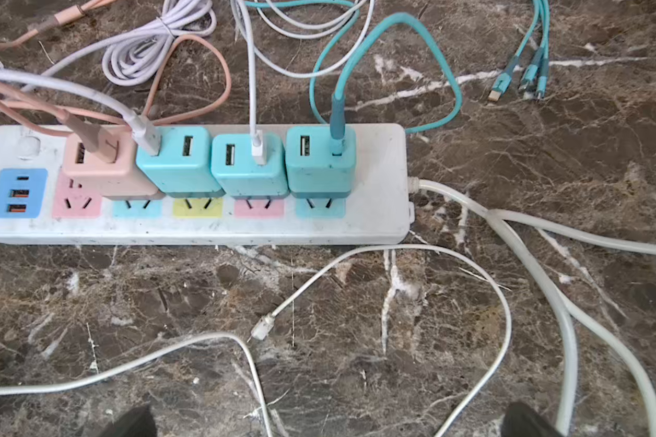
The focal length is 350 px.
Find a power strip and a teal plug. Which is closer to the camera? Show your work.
Power strip: at (32, 208), depth: about 24.1 cm
Teal plug: at (320, 166), depth: about 19.5 cm
Comparison: 19.5 < 24.1
Closer to the camera: teal plug
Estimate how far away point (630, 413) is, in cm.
23.5
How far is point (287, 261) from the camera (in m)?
0.261
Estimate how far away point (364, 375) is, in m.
0.243
